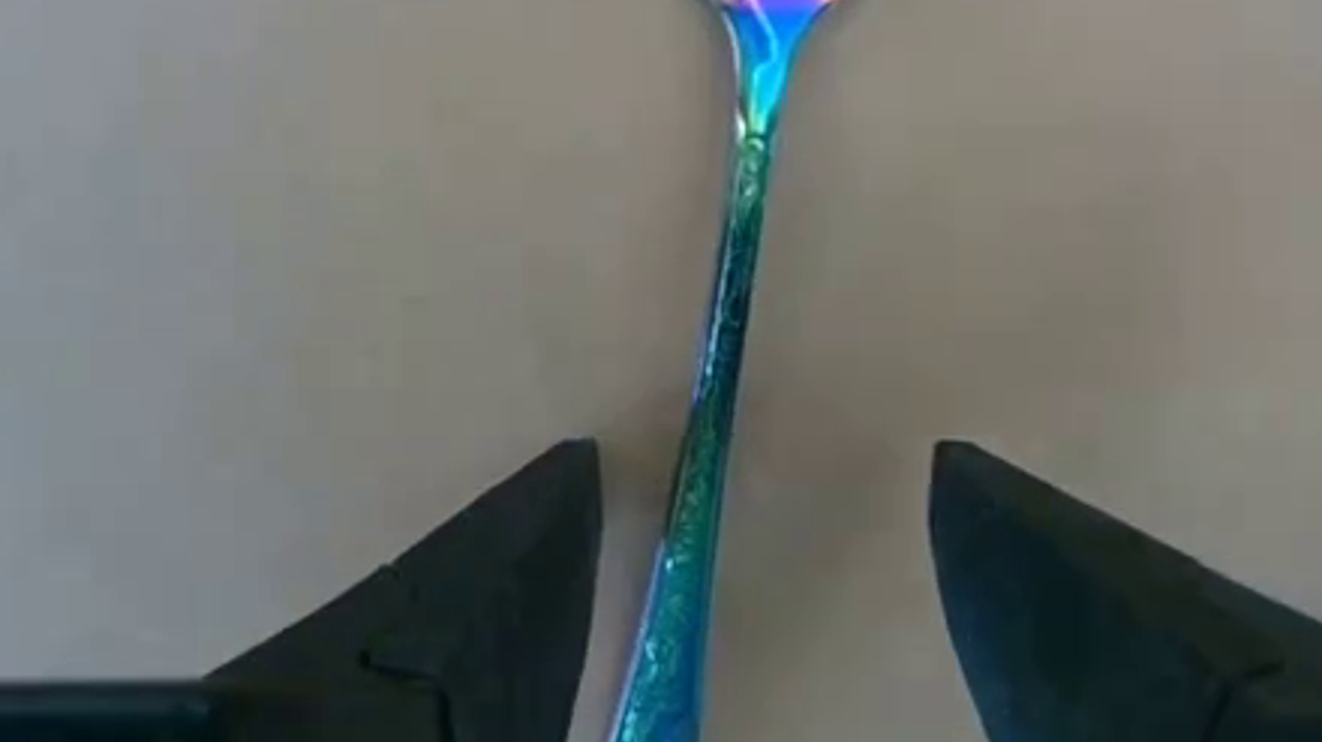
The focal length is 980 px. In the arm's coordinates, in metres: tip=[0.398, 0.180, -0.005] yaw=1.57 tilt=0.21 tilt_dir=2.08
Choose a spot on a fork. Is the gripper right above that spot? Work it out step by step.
Fork: pixel (728, 274)
Going straight down, the gripper lands at: (765, 482)
Offset right in the picture ~ -0.008 m
Offset up in the picture ~ 0.026 m
Picture right, in the arm's axes = (cos(yaw), sin(yaw)) = (cos(1.57), sin(1.57)) = (0.001, 1.000)
Picture up, in the arm's axes = (-sin(yaw), cos(yaw)) = (-1.000, 0.001)
Move = offset right * picture right + offset up * picture up = -0.008 * (0.001, 1.000) + 0.026 * (-1.000, 0.001) = (-0.026, -0.008) m
Goal = tip + move = (0.398, 0.180) + (-0.026, -0.008) = (0.372, 0.172) m
Distance to move = sqrt((-0.026)**2 + (-0.008)**2) = 0.027 m
Lined up (within 0.02 m)? 0.027 >= 0.02, so no
